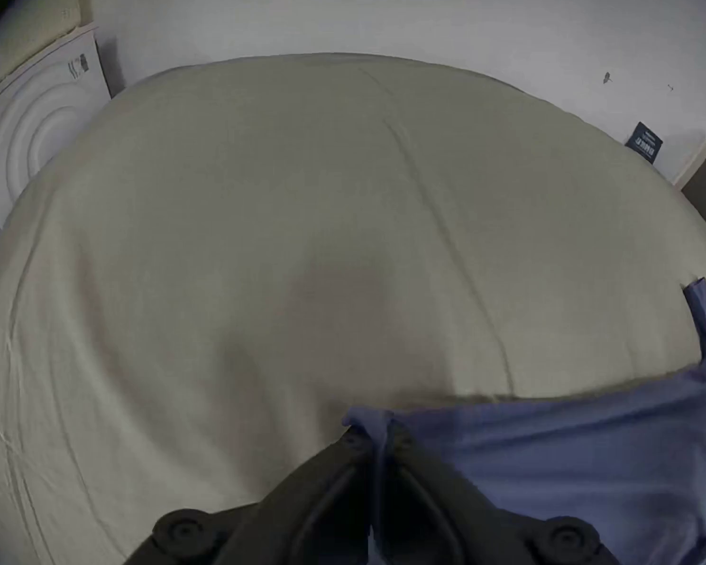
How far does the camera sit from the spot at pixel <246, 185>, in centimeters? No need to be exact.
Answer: 19 centimeters
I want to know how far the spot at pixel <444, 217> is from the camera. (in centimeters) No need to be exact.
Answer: 18 centimeters
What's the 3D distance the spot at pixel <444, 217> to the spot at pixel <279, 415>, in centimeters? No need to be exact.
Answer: 16 centimeters
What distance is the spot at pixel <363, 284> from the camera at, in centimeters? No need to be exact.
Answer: 15 centimeters
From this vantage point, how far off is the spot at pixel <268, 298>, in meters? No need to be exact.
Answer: 0.14 meters
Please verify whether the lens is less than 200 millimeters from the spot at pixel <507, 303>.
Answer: Yep
